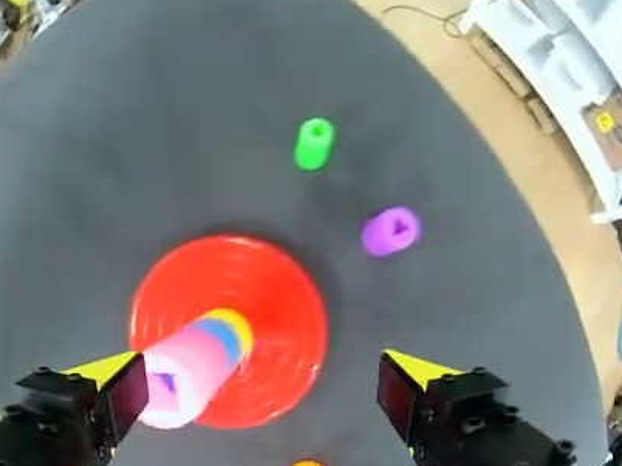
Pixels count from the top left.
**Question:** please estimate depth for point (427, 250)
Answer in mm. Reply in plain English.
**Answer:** Along the camera's viewing axis, point (427, 250) is 296 millimetres out.

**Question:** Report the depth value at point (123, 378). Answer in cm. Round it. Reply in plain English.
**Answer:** The depth of point (123, 378) is 8 centimetres.

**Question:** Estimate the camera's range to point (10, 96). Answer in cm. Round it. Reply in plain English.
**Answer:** The camera is separated from point (10, 96) by 28 centimetres.

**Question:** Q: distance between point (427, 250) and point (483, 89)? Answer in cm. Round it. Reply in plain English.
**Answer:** The distance of point (427, 250) from point (483, 89) is about 127 centimetres.

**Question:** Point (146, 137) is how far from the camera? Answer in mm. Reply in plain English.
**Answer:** The distance between the lens and point (146, 137) is 290 millimetres.

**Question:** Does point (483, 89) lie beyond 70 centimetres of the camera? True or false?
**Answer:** True

